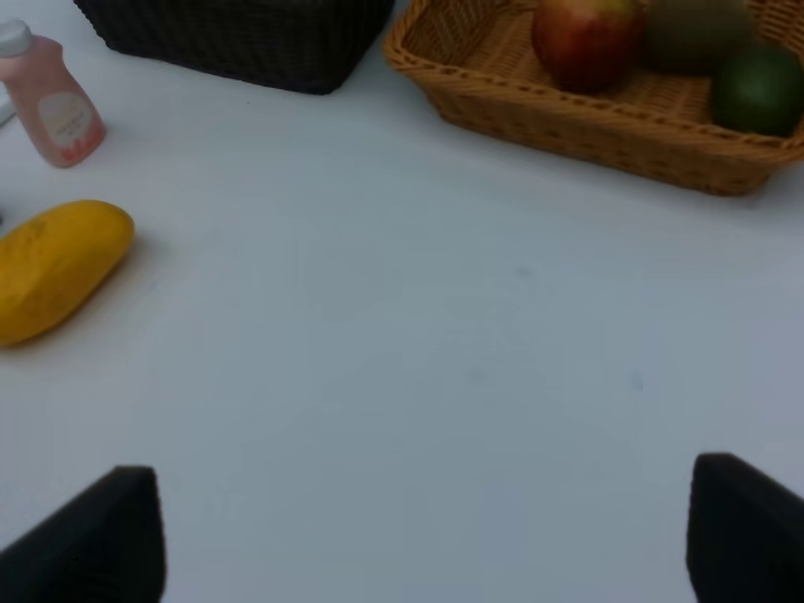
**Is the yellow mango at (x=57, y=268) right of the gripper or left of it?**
left

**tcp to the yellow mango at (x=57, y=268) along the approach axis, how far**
0.326 m

